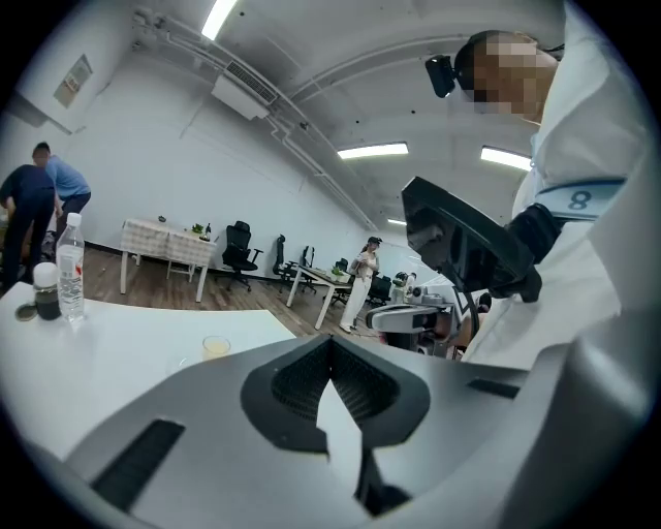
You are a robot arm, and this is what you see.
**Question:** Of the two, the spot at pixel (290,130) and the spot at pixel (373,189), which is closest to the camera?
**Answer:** The spot at pixel (290,130)

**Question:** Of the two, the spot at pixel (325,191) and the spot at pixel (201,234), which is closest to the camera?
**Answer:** The spot at pixel (201,234)

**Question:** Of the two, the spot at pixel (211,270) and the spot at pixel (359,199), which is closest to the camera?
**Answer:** The spot at pixel (211,270)

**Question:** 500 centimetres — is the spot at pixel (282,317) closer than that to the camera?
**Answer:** Yes

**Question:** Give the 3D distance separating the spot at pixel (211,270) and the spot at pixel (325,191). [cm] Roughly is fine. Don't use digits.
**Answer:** Three hundred forty-four centimetres

